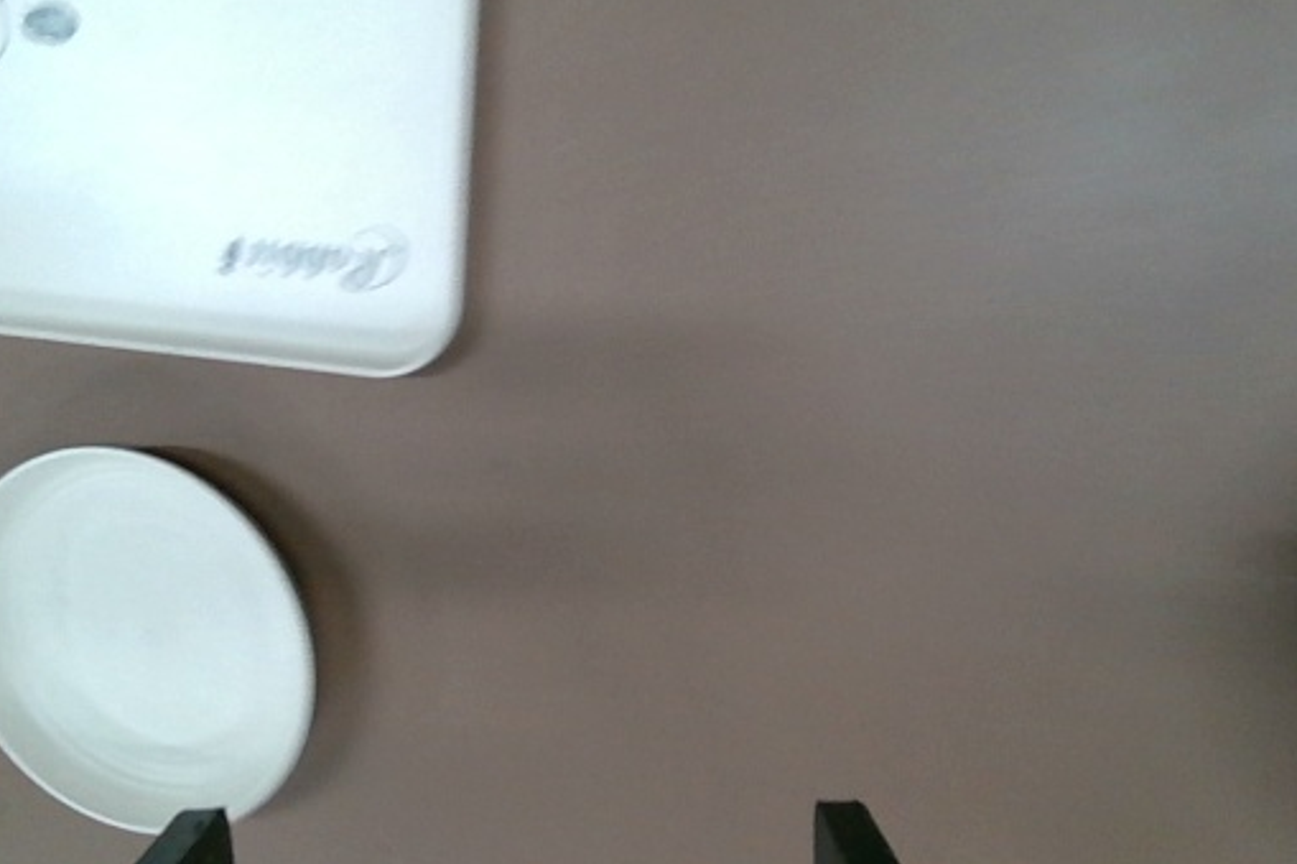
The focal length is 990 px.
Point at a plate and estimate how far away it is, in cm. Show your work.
Location: (126, 640)
Edge pixels: (17, 470), (246, 814)
Apparent span = √((246 - 17)² + (814 - 470)²) = 413 px
Real span ≈ 20.1 cm
Distance = focal length × real span / apparent span = 990 × 20.1 / 413 = 48.2 cm
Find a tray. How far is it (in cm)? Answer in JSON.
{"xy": [151, 105], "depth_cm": 42.7}
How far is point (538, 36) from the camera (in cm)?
39.9
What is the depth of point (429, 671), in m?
0.471
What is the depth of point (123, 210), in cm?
44.0
